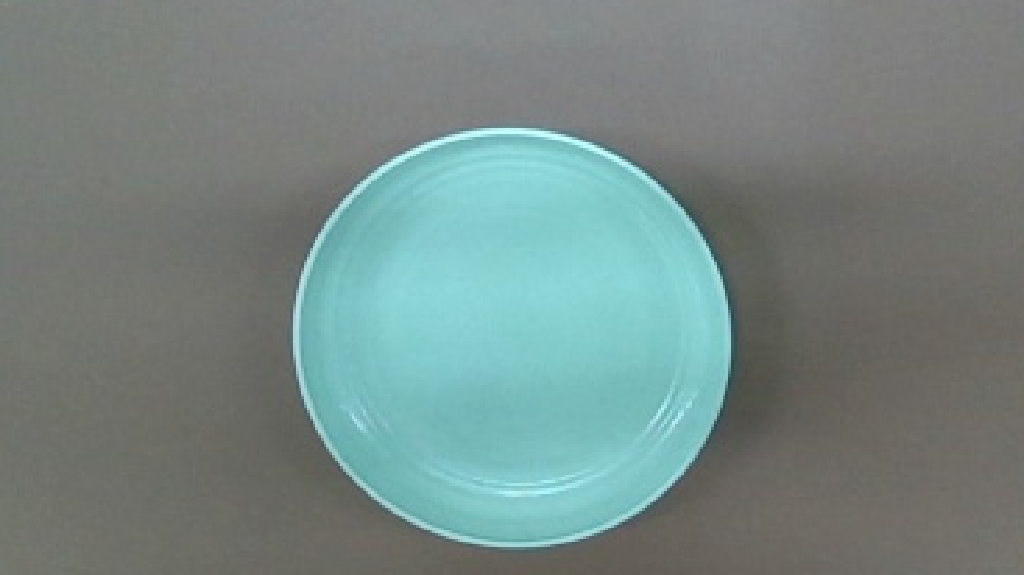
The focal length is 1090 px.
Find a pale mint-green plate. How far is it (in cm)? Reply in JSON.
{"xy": [514, 336], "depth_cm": 51.0}
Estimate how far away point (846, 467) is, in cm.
53.4
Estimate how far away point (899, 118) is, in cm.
49.5
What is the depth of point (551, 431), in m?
0.52
